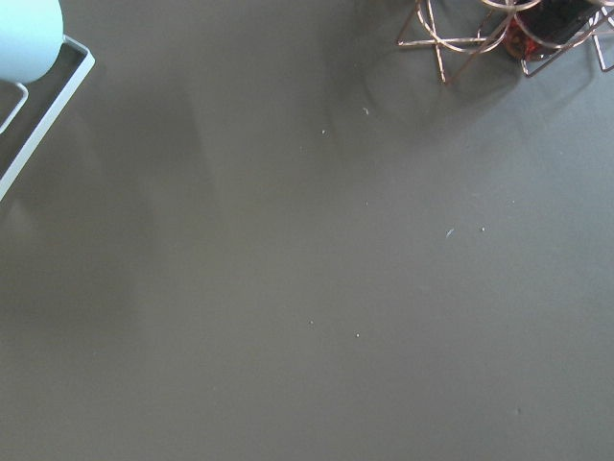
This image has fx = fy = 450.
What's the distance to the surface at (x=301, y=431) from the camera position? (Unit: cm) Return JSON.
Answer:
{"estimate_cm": 36.7}
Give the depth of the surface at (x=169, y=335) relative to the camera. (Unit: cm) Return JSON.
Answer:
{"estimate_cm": 36.3}
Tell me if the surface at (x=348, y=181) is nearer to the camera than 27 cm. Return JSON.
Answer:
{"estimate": false}
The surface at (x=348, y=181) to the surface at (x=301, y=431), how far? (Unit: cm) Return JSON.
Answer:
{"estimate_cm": 21.7}
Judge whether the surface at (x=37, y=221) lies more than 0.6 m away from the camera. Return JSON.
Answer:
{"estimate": false}
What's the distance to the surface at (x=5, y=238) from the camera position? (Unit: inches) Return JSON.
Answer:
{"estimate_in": 14.0}
